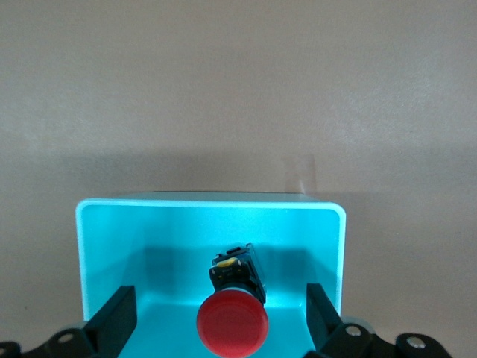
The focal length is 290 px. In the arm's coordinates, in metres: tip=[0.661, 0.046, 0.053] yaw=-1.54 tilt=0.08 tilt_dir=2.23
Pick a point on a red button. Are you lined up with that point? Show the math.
Red button: pixel (232, 325)
Spot straight below the gripper: (222, 291)
Error right in the picture ≈ 0.007 m
Error up in the picture ≈ -0.008 m
Picture right, in the arm's axes = (cos(yaw), sin(yaw)) = (cos(-1.54), sin(-1.54)) = (0.031, -1.000)
Picture up, in the arm's axes = (-sin(yaw), cos(yaw)) = (1.000, 0.031)
Move = error right × picture right + error up × picture up = 0.007 × (0.031, -1.000) + (-0.008) × (1.000, 0.031) = (-0.008, -0.007) m
Goal = tip + move = (0.661, 0.046) + (-0.008, -0.007) = (0.653, 0.039) m
Distance to move = √((-0.008)² + (-0.007)²) = 0.011 m
Lined up (within 0.02 m)? 0.011 < 0.02, so yes
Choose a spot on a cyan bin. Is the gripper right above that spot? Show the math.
Cyan bin: pixel (97, 245)
Spot straight below the gripper: (222, 291)
Error right in the picture ≈ -0.073 m
Error up in the picture ≈ 0.027 m
Picture right, in the arm's axes = (cos(yaw), sin(yaw)) = (cos(-1.54), sin(-1.54)) = (0.031, -1.000)
Picture up, in the arm's axes = (-sin(yaw), cos(yaw)) = (1.000, 0.031)
Move = error right × picture right + error up × picture up = -0.073 × (0.031, -1.000) + 0.027 × (1.000, 0.031) = (0.025, 0.074) m
Goal = tip + move = (0.661, 0.046) + (0.025, 0.074) = (0.686, 0.120) m
Distance to move = √(0.025² + 0.074²) = 0.078 m
Lined up (within 0.02 m)? 0.078 ≥ 0.02, so no
